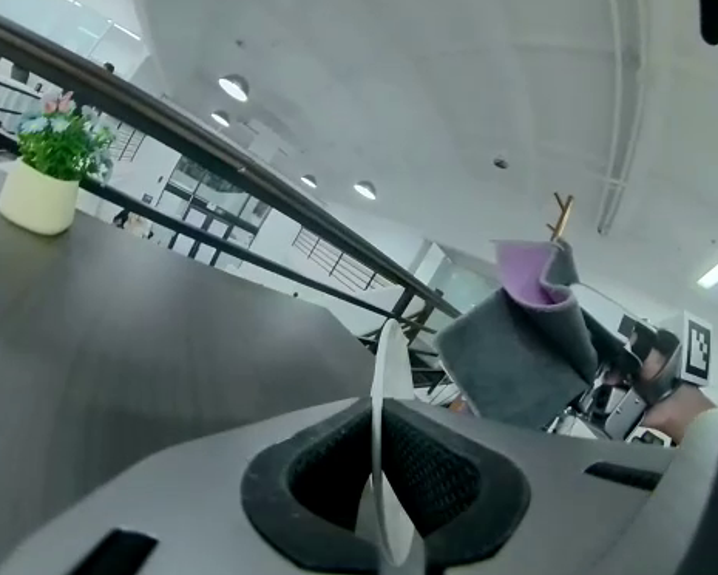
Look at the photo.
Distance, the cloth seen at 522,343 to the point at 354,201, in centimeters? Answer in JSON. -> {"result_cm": 665.6}
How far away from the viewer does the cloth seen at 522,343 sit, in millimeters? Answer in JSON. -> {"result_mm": 199}
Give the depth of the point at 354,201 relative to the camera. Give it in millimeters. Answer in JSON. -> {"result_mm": 6368}
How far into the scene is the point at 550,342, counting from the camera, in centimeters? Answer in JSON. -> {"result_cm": 18.9}
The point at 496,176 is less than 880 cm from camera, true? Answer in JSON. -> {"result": true}
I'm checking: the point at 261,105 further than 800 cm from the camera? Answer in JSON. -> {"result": false}
